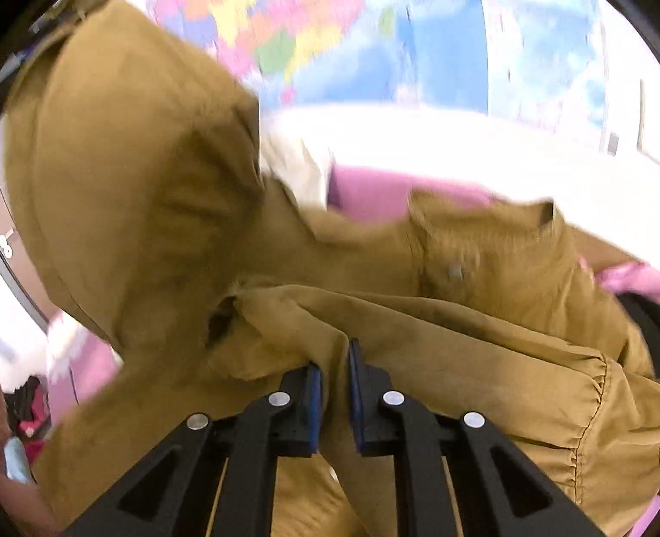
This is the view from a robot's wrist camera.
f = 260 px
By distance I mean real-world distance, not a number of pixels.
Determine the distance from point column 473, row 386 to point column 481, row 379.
0.2 inches
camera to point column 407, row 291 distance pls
8.0 inches
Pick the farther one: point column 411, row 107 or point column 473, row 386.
Point column 411, row 107
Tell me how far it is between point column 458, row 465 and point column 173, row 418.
6.1 inches
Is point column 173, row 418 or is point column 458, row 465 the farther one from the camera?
Point column 173, row 418
